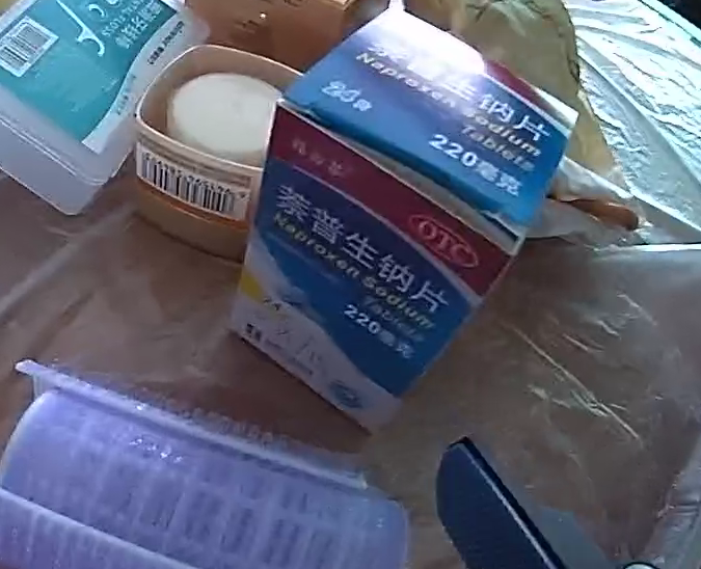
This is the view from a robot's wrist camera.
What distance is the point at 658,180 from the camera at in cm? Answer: 25.2 centimetres
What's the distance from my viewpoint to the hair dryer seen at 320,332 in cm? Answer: not visible
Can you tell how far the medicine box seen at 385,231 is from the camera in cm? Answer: 10.9 centimetres
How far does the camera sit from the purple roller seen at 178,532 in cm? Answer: 9.3 centimetres
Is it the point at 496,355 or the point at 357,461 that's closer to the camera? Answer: the point at 357,461
